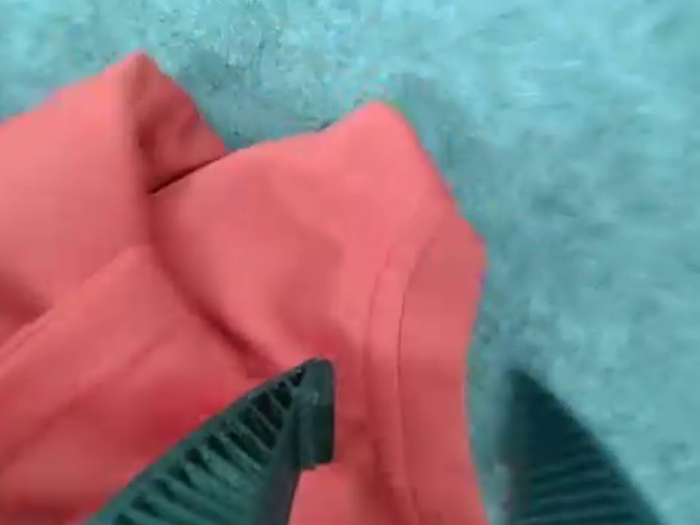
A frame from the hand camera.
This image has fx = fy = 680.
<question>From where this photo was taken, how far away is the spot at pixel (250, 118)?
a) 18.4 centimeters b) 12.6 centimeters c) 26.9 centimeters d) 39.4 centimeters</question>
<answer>a</answer>
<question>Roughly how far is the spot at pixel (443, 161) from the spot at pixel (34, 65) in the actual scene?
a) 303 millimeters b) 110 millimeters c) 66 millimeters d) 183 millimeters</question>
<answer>b</answer>
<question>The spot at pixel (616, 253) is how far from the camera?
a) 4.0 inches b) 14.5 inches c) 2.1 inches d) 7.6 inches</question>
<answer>d</answer>
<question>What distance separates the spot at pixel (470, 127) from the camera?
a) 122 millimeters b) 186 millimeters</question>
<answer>b</answer>
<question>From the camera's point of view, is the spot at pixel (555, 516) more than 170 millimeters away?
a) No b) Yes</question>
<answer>a</answer>
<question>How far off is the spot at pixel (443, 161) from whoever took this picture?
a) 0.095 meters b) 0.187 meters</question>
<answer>b</answer>
